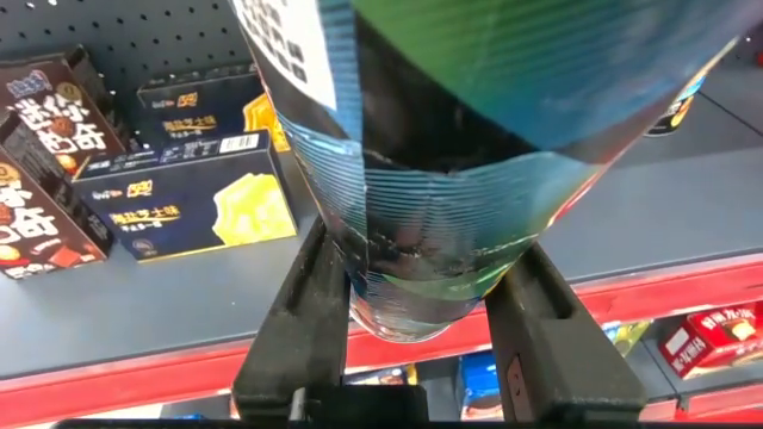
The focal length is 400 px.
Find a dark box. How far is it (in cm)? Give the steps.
Location: (186, 198)
Edge pixels: (97, 213), (282, 182)
Size in pixels = sqrt((282 - 97)^2 + (213 - 182)^2) = 188 px
True size: about 15.5 cm
Distance from the camera = focal length * true size / size in pixels = 400 * 15.5 / 188 = 33.0 cm
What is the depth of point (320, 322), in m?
0.08
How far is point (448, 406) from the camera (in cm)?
65.1
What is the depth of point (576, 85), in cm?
3.7
